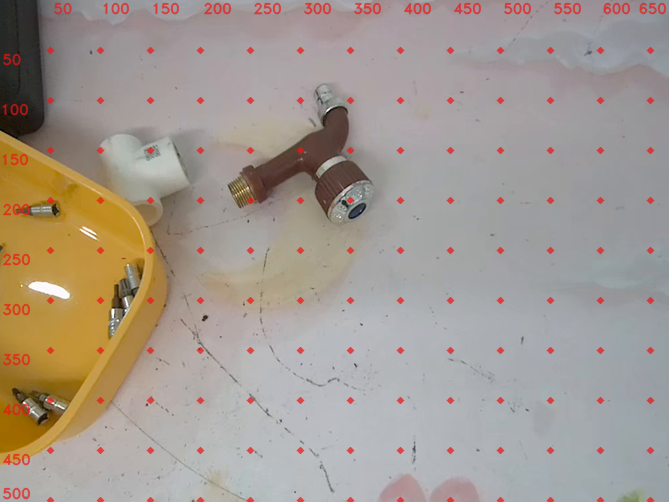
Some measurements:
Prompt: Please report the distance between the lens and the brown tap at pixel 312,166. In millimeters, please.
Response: 337 mm.

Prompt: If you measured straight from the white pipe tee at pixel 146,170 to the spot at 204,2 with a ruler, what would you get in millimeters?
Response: 184 mm.

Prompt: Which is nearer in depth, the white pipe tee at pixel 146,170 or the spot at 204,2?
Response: The white pipe tee at pixel 146,170.

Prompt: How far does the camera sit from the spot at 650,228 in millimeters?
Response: 352 mm.

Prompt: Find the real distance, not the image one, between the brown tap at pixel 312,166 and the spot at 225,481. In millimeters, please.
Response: 214 mm.

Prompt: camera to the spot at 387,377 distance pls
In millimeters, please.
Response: 309 mm.

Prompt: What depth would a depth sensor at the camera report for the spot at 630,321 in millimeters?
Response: 328 mm.

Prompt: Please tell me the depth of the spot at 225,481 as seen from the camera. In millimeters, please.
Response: 282 mm.

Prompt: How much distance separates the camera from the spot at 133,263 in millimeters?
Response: 324 mm.

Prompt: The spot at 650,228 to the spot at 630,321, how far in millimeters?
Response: 69 mm.

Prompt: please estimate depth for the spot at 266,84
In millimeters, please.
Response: 384 mm.

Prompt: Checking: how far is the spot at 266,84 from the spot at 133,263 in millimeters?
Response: 179 mm.

